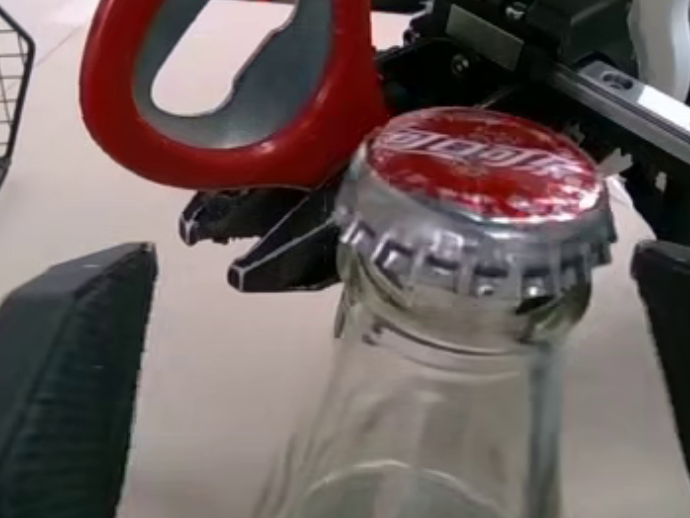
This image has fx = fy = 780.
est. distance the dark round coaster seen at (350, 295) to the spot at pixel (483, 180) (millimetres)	not in view
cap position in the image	(479, 165)
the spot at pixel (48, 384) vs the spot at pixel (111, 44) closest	spot at pixel (48, 384)
